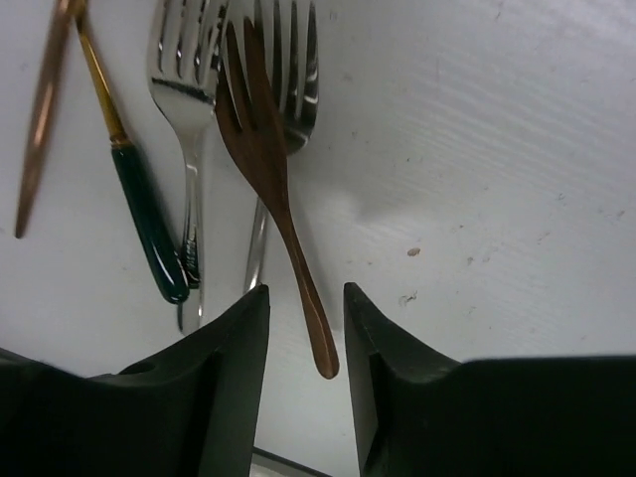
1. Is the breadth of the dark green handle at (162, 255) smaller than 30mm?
yep
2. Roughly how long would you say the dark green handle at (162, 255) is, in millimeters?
around 80mm
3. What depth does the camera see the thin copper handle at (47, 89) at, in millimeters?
around 158mm
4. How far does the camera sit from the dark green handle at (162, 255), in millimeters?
around 186mm
